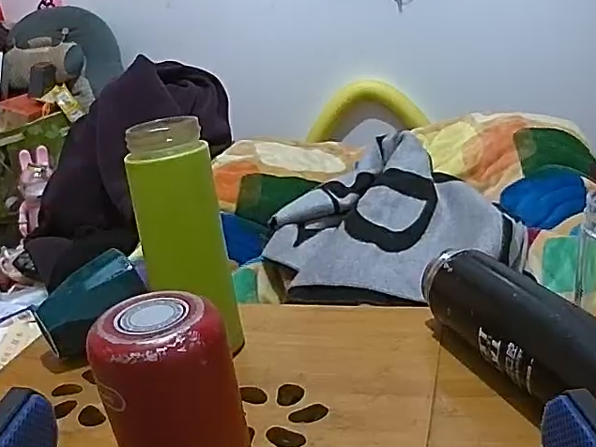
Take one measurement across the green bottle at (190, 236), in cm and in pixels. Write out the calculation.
Physical span: about 5.8 cm
Opposite edges: (142, 246), (221, 231)
Span in the image = sqrt((221 - 142)^2 + (246 - 231)^2) = 80 px
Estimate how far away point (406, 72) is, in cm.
181.7
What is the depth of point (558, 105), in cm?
172.3
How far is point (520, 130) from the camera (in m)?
1.01
